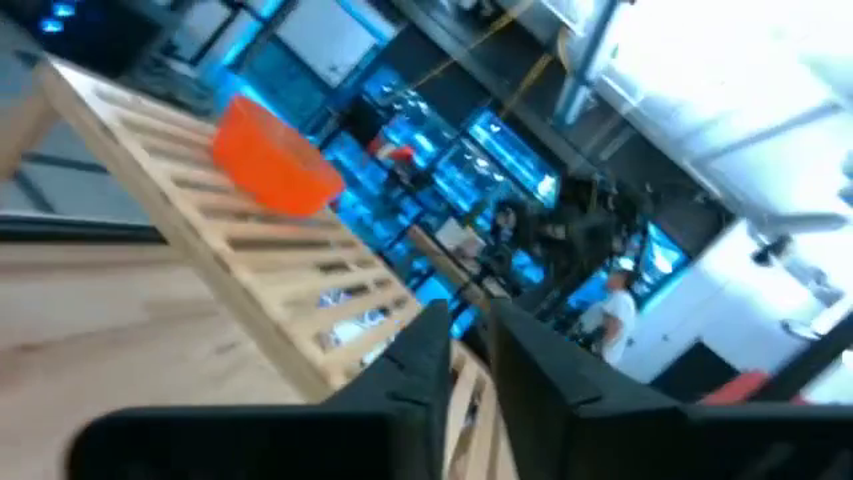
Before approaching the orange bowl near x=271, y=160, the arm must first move 13.3 centimeters to the left and 0.4 centimeters up.
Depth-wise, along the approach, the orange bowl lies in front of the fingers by 23.3 centimeters.
